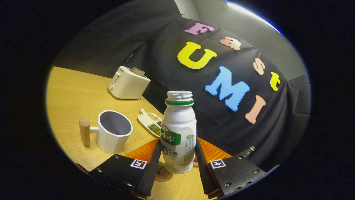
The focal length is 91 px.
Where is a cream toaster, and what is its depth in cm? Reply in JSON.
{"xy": [129, 83], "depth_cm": 45.2}
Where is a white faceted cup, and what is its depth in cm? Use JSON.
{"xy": [115, 131], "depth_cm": 17.6}
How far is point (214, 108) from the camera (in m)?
0.69
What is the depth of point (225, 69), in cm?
67.1
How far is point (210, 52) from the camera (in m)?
0.70
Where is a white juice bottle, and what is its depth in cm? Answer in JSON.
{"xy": [179, 131], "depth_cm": 10.2}
